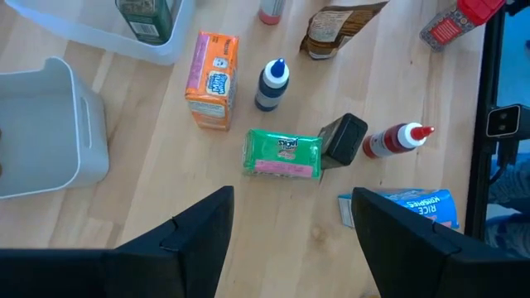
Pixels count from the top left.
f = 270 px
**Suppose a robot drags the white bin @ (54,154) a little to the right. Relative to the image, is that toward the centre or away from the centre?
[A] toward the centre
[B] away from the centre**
A

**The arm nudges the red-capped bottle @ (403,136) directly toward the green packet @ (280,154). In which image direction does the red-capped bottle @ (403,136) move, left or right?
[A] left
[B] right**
A

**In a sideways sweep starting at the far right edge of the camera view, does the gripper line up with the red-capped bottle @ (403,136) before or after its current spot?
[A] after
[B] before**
B

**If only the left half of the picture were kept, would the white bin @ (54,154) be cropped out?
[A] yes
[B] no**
B

